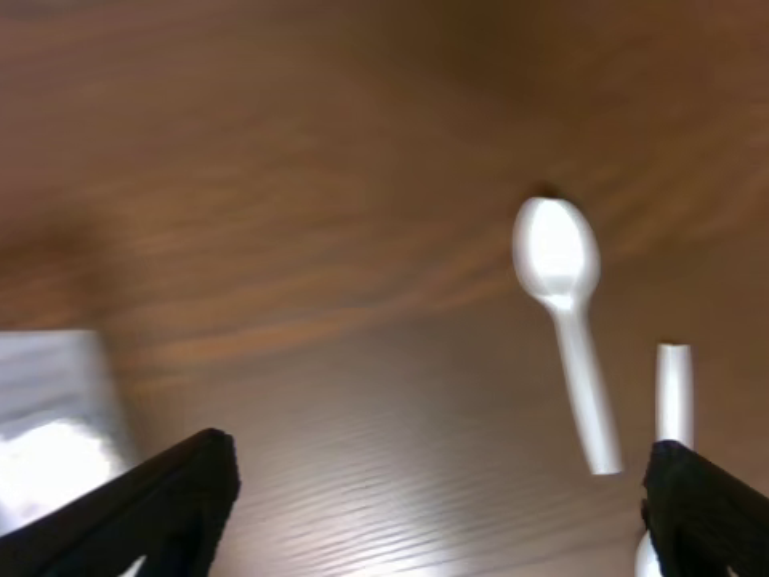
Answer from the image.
**Question:** Along the direction of approach, how far does the white spoon at (555, 241) lie ahead of the tips (centimetres)? Format: JSON
**Answer:** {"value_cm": 22.0}

**Question:** 40 cm forward along the gripper axis — would that still leave it short of the white handle at (596, 430)? Format: JSON
**Answer:** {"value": false}

**Question:** is the white spoon at (555, 241) more right than the gripper fingers
Format: JSON
**Answer:** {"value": true}

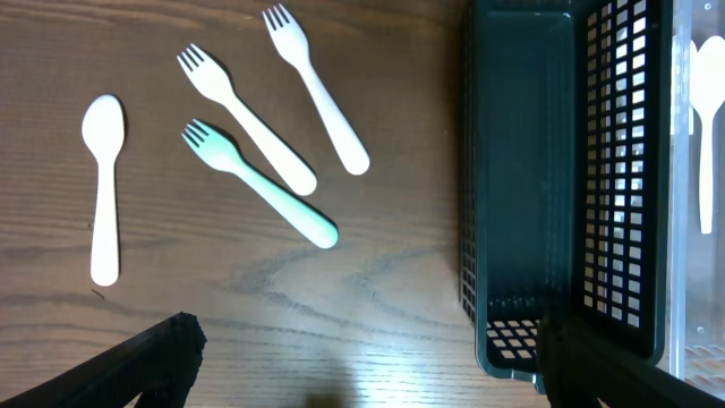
**Question:** Along the direction of approach, how far does the white fork at (207, 75) lie ahead of the tips (centimetres)? Format: JSON
**Answer:** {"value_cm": 25.0}

**Question:** 50 cm forward along the gripper axis — would that still leave it short of the white spoon at (102, 129)? Format: JSON
**Answer:** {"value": false}

**Question:** is the white fork at (207, 75) more right than the gripper fingers
Format: JSON
**Answer:** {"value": false}

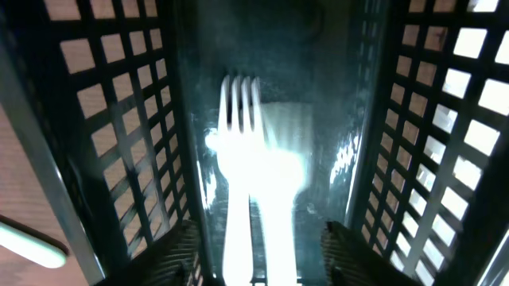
**Question:** Along the direction of approach, how far does the white handle at (18, 241) lie ahead of the tips (centimetres)? Format: JSON
**Answer:** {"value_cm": 6.6}

**Question:** 14 cm forward along the gripper axis — would that still leave it short of the white fork? Format: JSON
**Answer:** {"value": false}

**Question:** is the white handle at (18, 241) more right than the gripper fingers
Format: JSON
**Answer:** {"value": false}

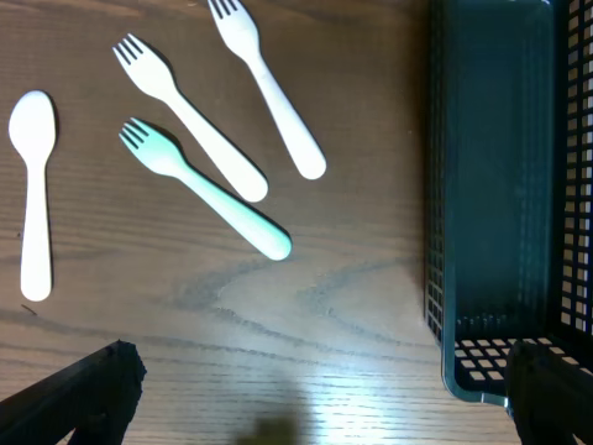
**Question:** Along the direction of approach, how far does the white spoon at (32, 122) lie ahead of the tips (centimetres)? Format: JSON
**Answer:** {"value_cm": 23.2}

**Question:** 10 cm forward along the gripper axis — would that still leave it short of the white fork at (147, 69)? Format: JSON
**Answer:** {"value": true}

**Question:** is the white fork at (147, 69) more right than the gripper fingers
Format: JSON
**Answer:** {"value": false}

